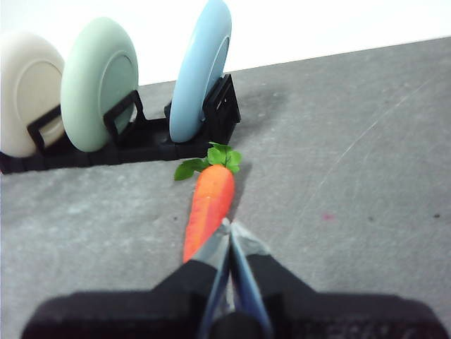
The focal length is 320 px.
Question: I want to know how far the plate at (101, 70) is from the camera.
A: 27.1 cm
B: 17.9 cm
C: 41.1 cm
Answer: C: 41.1 cm

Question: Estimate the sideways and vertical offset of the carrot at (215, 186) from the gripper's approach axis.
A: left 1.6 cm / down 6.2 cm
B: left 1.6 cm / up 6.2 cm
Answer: A: left 1.6 cm / down 6.2 cm

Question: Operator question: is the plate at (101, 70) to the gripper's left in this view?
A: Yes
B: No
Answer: A: Yes

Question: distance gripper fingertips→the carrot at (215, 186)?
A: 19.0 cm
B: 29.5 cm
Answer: A: 19.0 cm

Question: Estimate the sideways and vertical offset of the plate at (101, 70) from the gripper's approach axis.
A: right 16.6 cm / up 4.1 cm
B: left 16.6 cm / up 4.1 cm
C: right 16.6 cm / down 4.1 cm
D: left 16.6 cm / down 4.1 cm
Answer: B: left 16.6 cm / up 4.1 cm

